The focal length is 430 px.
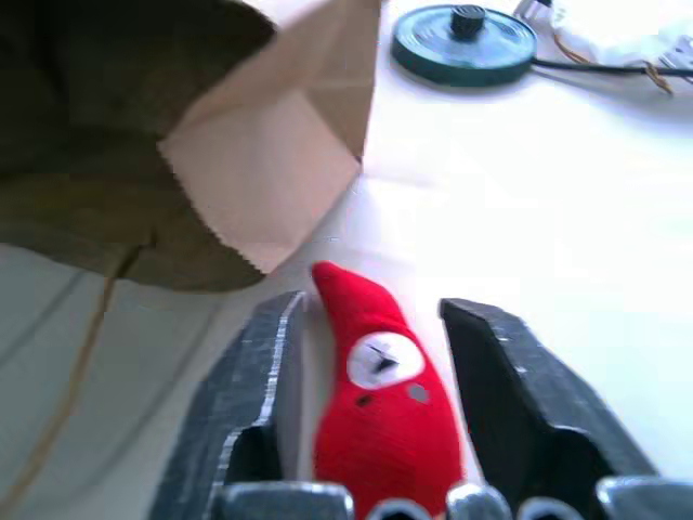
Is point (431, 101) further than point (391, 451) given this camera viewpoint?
Yes

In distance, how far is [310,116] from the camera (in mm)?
194

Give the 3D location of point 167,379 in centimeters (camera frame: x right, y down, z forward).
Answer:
(-7.2, 4.9, 17.7)

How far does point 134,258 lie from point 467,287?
0.545 ft

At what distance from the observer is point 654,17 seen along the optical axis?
0.32m

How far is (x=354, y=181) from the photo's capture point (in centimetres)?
25.9

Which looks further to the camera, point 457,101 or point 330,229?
point 457,101

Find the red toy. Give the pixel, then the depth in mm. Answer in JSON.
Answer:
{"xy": [374, 411], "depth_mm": 136}

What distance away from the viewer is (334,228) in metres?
0.23

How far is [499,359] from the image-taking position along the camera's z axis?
70mm

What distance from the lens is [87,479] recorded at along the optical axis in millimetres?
152

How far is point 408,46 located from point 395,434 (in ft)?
1.02

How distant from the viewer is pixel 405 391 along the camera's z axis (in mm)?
142

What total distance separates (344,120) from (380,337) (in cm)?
11.8

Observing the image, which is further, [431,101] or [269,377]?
[431,101]

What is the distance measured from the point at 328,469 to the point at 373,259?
0.11 m

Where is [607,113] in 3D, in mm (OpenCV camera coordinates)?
(198, -110, 315)

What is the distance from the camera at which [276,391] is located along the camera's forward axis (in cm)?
6.2
